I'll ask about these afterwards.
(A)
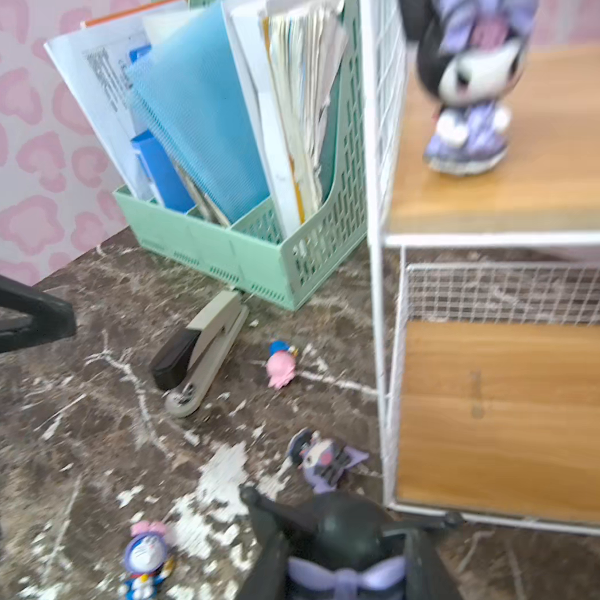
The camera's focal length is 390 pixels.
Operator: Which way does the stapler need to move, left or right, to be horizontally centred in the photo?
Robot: right
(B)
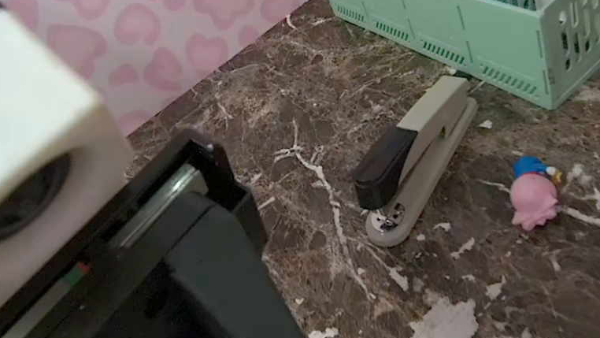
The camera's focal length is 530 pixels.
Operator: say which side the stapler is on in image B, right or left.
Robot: right
